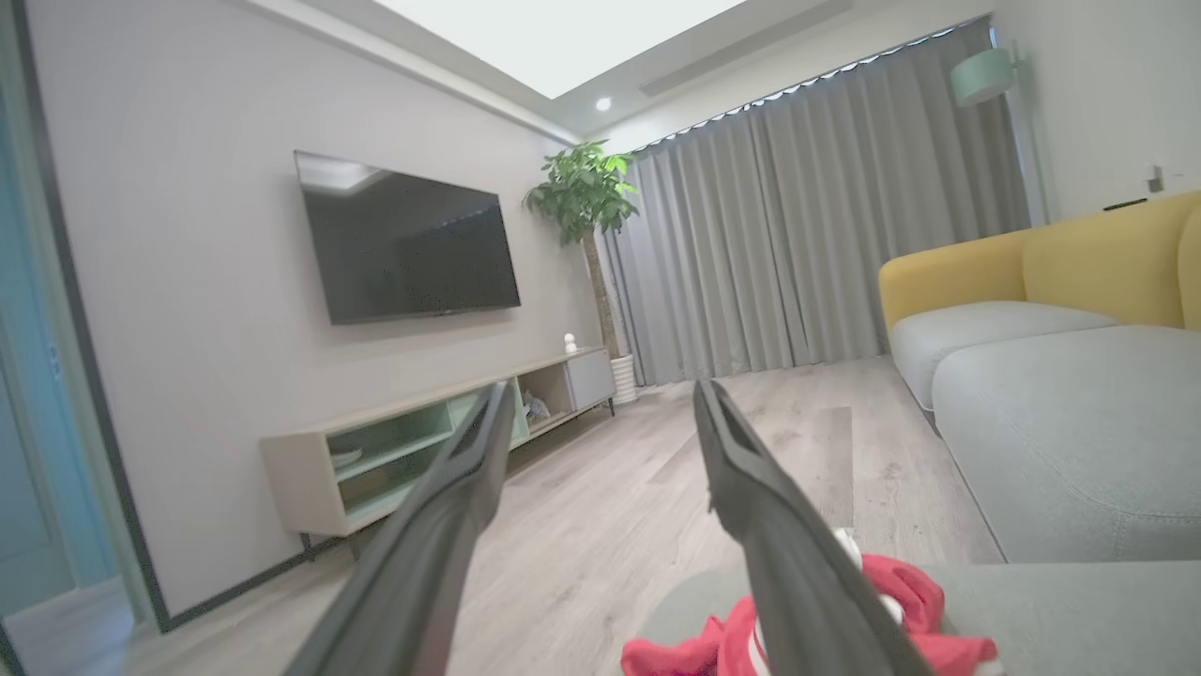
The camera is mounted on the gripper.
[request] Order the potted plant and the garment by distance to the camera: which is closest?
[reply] the garment
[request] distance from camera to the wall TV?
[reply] 2.23 meters
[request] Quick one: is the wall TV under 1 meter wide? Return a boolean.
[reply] true
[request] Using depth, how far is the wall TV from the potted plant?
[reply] 1.34 meters
